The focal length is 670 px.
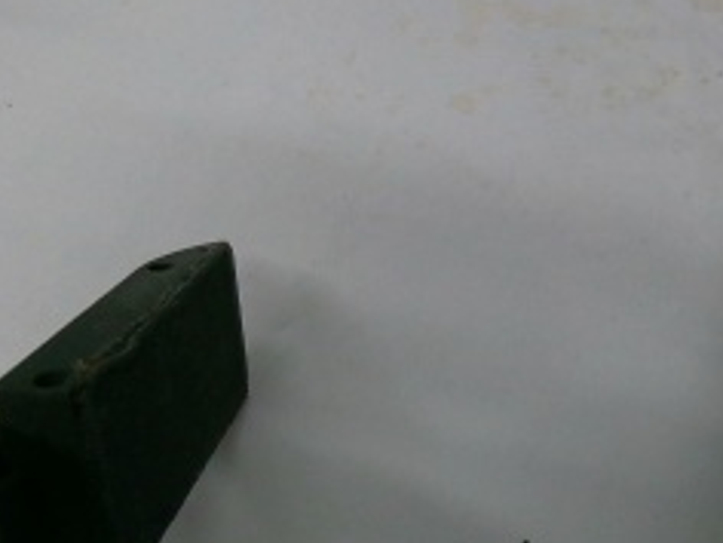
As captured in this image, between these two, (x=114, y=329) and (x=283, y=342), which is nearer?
(x=114, y=329)

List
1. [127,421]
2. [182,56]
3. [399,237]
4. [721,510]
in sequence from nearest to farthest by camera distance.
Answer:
[127,421] → [721,510] → [399,237] → [182,56]

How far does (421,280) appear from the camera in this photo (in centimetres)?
10.8

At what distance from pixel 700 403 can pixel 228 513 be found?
0.070m

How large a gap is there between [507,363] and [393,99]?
2.14 inches

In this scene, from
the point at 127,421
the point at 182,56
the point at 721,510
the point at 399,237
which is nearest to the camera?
the point at 127,421

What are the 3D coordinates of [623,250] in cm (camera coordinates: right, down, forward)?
(4.3, -0.4, 10.5)

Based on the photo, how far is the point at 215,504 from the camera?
0.098 m

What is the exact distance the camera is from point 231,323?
3.52 inches

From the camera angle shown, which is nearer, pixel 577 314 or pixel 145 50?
pixel 577 314

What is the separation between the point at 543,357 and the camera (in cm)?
10.0

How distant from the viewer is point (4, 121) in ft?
0.435

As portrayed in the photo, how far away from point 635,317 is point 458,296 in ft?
0.093

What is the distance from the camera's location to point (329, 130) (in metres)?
0.123

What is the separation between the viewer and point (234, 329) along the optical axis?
0.092 meters

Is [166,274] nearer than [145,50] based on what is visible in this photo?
Yes

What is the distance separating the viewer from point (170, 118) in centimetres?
12.8

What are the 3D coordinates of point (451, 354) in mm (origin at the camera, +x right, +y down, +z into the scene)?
(14, 13, 102)

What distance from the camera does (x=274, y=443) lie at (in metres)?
0.100

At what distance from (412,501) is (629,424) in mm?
33

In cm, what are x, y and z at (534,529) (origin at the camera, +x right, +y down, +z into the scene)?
(2.4, 3.6, 9.0)

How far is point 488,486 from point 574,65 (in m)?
0.079

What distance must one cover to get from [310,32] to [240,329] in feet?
0.225
